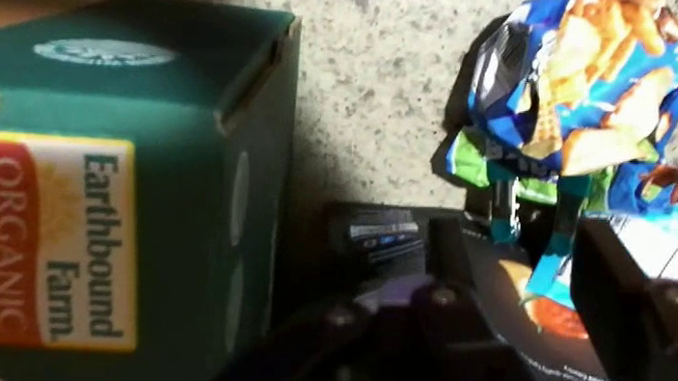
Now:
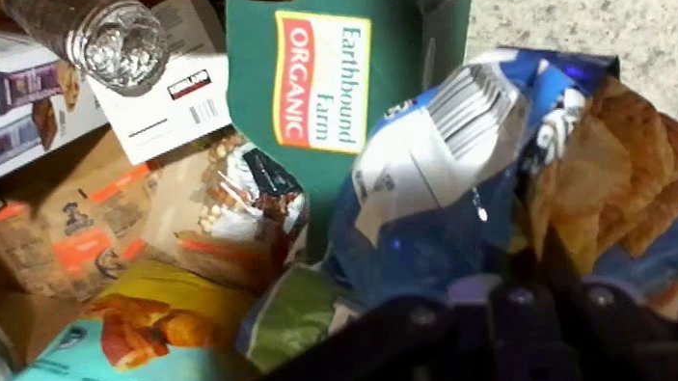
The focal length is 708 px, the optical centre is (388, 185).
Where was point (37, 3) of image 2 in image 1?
out of view
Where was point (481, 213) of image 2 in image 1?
moved
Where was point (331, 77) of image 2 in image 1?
[70, 235]
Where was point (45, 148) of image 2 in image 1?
out of view
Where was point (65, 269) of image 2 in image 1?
out of view
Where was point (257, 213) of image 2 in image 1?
hidden
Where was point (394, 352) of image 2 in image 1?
on the gripper
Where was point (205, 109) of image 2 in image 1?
out of view
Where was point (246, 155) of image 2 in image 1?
out of view
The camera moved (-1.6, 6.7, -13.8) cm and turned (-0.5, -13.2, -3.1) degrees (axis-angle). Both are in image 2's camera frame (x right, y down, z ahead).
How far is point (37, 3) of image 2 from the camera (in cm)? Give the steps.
In image 1: out of view, so can't triangulate
Depth ≈ 56.3 cm
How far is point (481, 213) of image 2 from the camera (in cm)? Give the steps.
In image 1: it moved, so can't triangulate
Depth ≈ 15.5 cm
